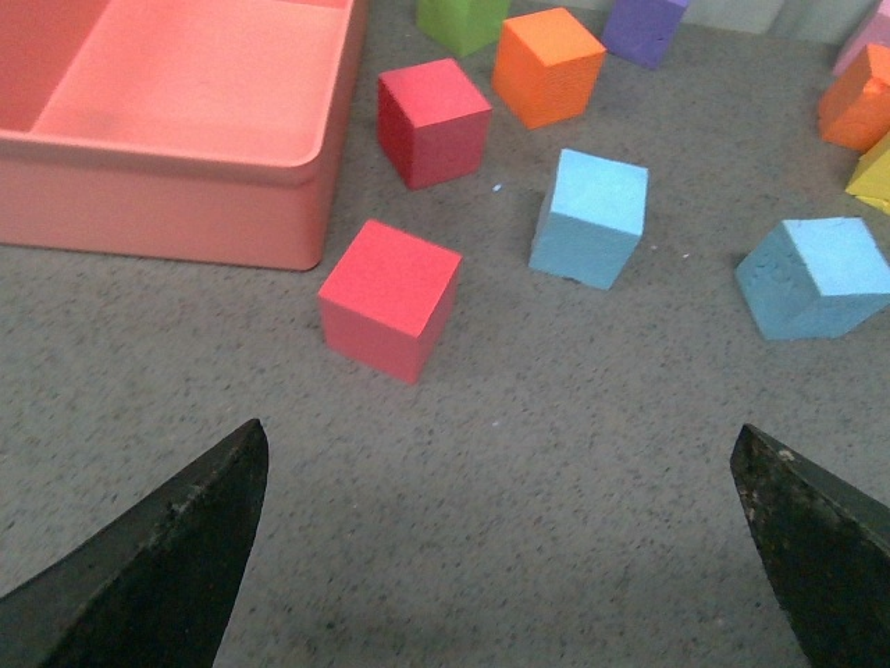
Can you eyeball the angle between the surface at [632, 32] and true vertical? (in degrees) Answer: ~6°
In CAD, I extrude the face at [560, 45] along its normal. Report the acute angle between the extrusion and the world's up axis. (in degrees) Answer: ~2°
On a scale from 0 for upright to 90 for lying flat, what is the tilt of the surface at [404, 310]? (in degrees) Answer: ~88°
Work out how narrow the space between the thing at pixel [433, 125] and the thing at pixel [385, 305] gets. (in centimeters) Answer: ~9 cm
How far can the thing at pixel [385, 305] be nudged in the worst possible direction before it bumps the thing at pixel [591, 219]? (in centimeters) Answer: ~7 cm
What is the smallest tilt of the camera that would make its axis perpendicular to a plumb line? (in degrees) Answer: ~58°
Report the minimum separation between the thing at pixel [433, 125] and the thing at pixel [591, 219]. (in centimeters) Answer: ~6 cm
